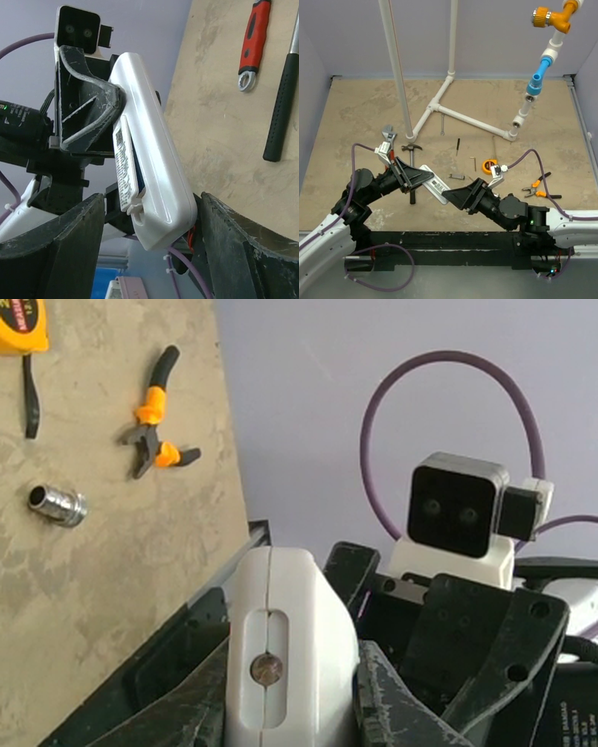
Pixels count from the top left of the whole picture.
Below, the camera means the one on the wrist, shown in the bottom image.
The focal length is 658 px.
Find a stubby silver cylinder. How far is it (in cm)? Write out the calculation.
Pixel: (57, 502)
Opposite edges: (27, 497), (85, 515)
Apparent span = √((85 − 27)² + (515 − 497)²) = 61 px
Real span ≈ 3.3 cm
Depth = focal length × real span ÷ apparent span = 658 × 3.3 ÷ 61 = 35.6 cm
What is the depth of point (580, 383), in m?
0.739
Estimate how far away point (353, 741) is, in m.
0.110
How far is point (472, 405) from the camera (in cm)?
76.1
